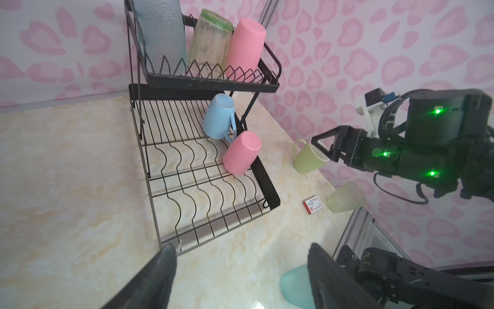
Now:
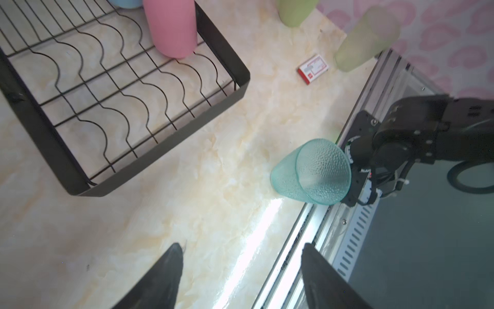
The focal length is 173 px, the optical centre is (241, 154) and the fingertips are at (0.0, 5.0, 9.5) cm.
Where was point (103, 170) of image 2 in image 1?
[172, 239]
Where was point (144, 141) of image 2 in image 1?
[203, 224]
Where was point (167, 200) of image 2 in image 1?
[202, 279]
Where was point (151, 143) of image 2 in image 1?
[207, 228]
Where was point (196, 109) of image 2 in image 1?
[240, 211]
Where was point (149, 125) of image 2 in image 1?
[209, 214]
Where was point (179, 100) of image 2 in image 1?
[231, 202]
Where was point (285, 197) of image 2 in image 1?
[290, 304]
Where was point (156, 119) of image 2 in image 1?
[214, 211]
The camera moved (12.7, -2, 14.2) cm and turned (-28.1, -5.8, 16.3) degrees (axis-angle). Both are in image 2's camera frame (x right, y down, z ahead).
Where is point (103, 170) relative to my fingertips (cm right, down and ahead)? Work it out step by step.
In image 1: (172, 239)
Lens distortion: small
Corrected for the turn = (172, 239) rotated by (28.1, 5.8, -16.3) degrees = (210, 159)
Shift in x = 210 - 103 = 107 px
Pixels from centre = 210 - 241 = -31 px
Depth = (focal length * move right - pixels from centre * move ahead) / shift = (173 * 12.7 - (-31) * 14.2) / 107 = (2197.1 - (-440.2)) / 107 = 2637.3 / 107 = 24.6 cm
Right of the camera = (x - centre x) * depth / focal length = (103 - 241) * 24.6 / 173 = -19.6 cm
Down from the camera = (y - centre y) * depth / focal length = (170 - 154) * 24.6 / 173 = 2.3 cm
From the fingertips = (right, down, depth) - fingertips = (-19.6, 2.3, 24.6) - (0.0, 5.0, 9.5) = (-19.6, -2.7, 15.1) cm
Would the fingertips close on that exact spot? no
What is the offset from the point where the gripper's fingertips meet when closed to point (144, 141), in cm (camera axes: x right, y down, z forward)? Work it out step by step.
In image 1: (203, 224)
Lens distortion: small
Corrected for the turn = (203, 224) rotated by (28.1, 5.8, -16.3) degrees = (231, 141)
Shift in x = 231 - 144 = 87 px
Pixels from centre = 231 - 241 = -10 px
Depth = (focal length * move right - pixels from centre * move ahead) / shift = (173 * 12.7 - (-10) * 14.2) / 87 = (2197.1 - (-142)) / 87 = 2339.1 / 87 = 26.9 cm
Right of the camera = (x - centre x) * depth / focal length = (144 - 241) * 26.9 / 173 = -15.1 cm
Down from the camera = (y - centre y) * depth / focal length = (141 - 154) * 26.9 / 173 = -2.0 cm
From the fingertips = (right, down, depth) - fingertips = (-15.1, -2.0, 26.9) - (0.0, 5.0, 9.5) = (-15.1, -7.0, 17.4) cm
Would the fingertips close on that exact spot? no
